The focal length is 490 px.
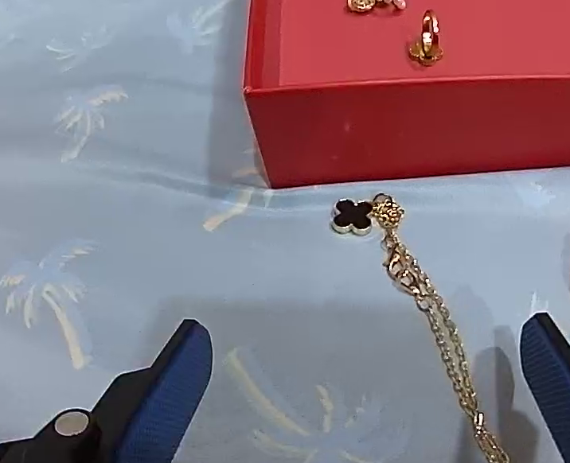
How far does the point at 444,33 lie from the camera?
0.20m

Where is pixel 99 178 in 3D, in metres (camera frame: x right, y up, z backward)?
(-0.075, 0.020, -0.186)

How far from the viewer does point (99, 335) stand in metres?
0.14

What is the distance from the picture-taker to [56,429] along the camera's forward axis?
77mm

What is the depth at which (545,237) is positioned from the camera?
0.14 metres

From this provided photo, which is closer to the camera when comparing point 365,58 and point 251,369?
point 251,369

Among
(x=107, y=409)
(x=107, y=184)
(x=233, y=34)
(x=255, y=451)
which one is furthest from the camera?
(x=233, y=34)

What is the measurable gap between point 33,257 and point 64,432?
109 mm

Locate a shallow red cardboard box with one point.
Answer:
(520, 134)

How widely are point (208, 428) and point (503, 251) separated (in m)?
0.10

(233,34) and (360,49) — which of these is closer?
(360,49)

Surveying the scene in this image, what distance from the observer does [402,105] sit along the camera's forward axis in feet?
0.44

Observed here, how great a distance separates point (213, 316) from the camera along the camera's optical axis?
0.474 ft

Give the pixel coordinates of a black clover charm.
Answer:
[352,216]

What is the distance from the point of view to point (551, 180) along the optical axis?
15.3 centimetres

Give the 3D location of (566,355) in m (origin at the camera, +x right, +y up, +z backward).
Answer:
(0.058, -0.027, -0.088)

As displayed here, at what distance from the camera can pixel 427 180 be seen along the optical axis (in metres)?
0.16

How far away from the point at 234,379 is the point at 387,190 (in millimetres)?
80

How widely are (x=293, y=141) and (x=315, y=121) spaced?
0.01 m
